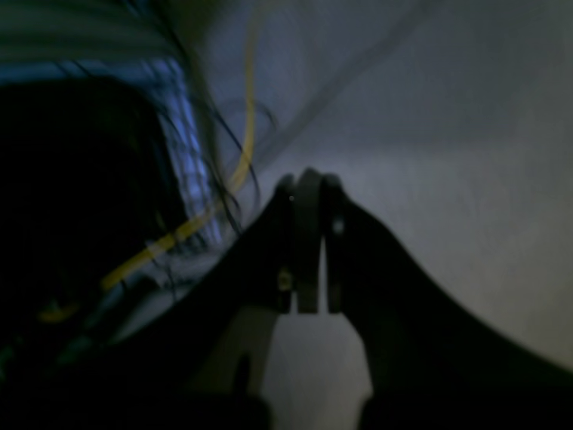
Depth estimate for the point at (493, 262), please. The camera is 222 millimetres from the point at (493, 262).
I want to know how far the point at (509, 239) is from the camera. I'd estimate 216 millimetres.
Tell me the distance between the camera and the point at (525, 261). 222 millimetres, roughly.
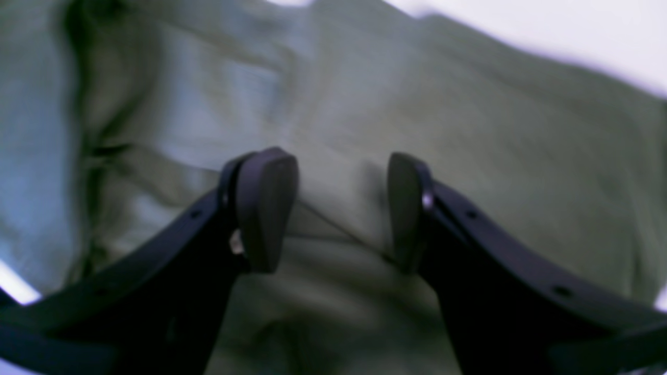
Depth estimate for the point at (202, 62), please. The camera is 133 millimetres from the point at (202, 62).
I want to know how far the point at (53, 345) is from the camera. I'd estimate 41 millimetres.
Tell me the distance between the camera and the point at (622, 32). 144 millimetres, roughly.
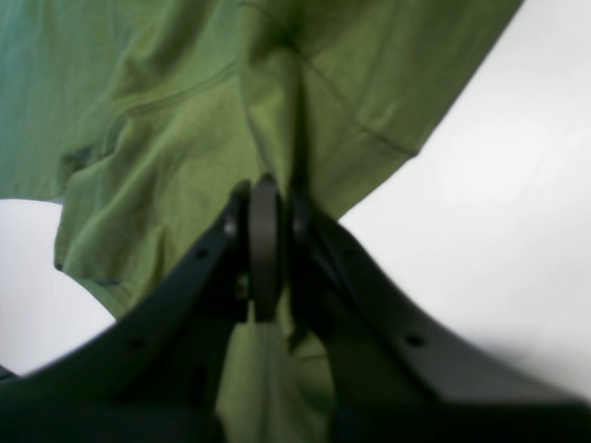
Depth estimate for the point at (485, 328), please. The camera is 107 millimetres from the point at (485, 328).
I want to know how far the point at (469, 236) is from the camera. I'd estimate 111 millimetres.
Tell me the distance between the camera and the point at (538, 351). 101 millimetres, roughly.
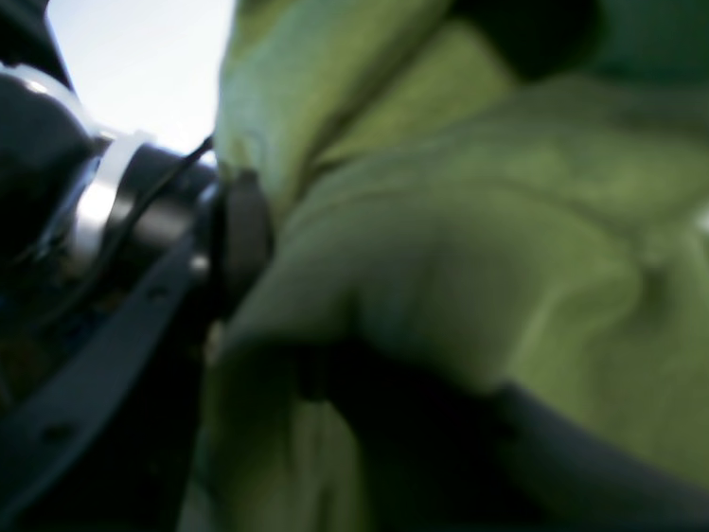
Depth estimate for the point at (69, 60), please. The camera is 497 millimetres from the point at (69, 60).
I want to know how far the point at (114, 45) is from the camera. I'd estimate 465 millimetres.
Tell me the distance between the camera and the point at (89, 1). 515 millimetres, roughly.
